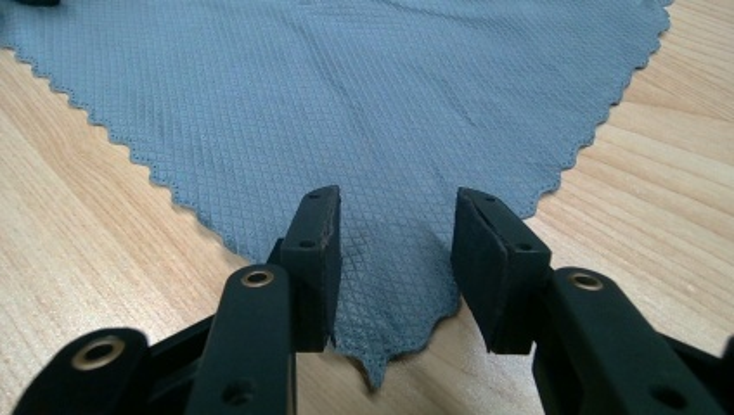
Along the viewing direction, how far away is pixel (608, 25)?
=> 0.169 m
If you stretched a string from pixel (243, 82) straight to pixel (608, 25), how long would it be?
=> 0.163 m
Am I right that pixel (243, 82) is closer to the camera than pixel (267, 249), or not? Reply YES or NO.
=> NO
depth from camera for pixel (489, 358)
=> 0.097 m
